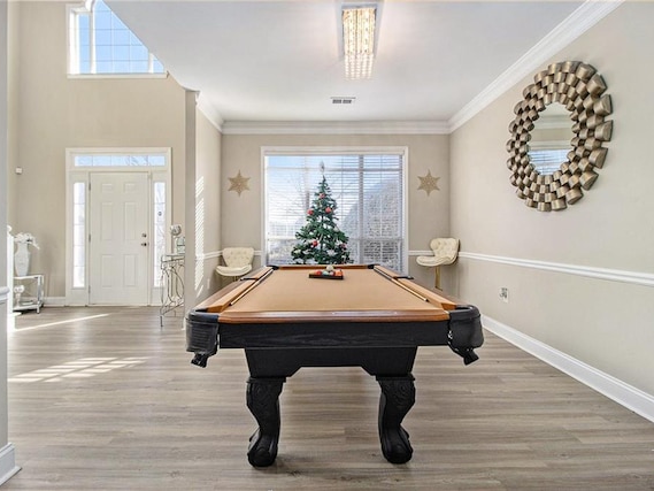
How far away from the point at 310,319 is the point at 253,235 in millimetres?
4567

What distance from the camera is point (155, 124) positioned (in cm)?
590

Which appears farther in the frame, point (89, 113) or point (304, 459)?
point (89, 113)

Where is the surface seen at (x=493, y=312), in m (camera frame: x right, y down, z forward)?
(1.83, 0.74, 4.43)

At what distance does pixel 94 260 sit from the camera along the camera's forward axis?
234 inches

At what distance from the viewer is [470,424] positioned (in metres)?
2.25

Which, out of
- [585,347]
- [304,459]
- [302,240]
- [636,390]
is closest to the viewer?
[304,459]

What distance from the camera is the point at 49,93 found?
19.3ft

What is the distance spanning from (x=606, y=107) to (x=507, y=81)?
1573 mm

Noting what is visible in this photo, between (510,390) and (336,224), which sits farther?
(336,224)

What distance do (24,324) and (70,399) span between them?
2.87 m

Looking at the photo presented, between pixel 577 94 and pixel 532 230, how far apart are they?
120 centimetres

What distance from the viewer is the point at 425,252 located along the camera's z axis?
19.3 ft

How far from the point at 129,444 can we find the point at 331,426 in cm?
106

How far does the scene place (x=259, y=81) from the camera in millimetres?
4158

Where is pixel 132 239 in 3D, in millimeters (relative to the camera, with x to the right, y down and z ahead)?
(-2973, -86, 5952)

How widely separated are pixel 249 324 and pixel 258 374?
425 millimetres

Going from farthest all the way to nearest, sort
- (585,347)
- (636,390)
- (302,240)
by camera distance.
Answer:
(302,240), (585,347), (636,390)

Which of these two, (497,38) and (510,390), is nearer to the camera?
(510,390)

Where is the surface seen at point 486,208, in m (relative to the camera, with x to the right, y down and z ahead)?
(1.82, -0.42, 4.58)

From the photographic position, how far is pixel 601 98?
8.77ft

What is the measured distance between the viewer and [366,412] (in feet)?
7.84

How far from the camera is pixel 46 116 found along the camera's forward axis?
588cm
